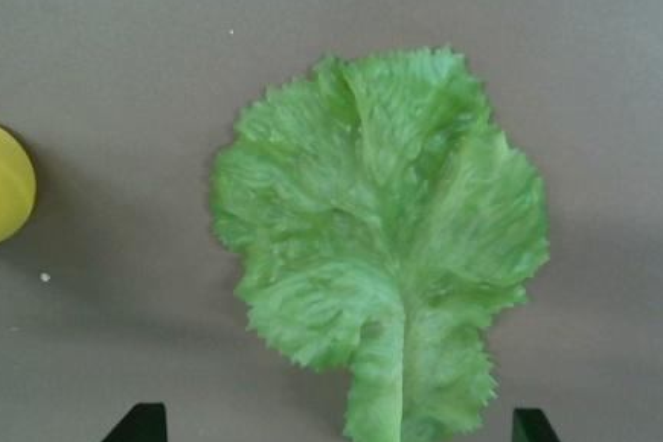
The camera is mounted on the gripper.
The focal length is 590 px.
How wide is the leaf where the fingers would close on it?
A: 3 inches
B: 4 inches
B
How much distance separates the camera from the leaf?
A: 4 inches
B: 8 inches
B
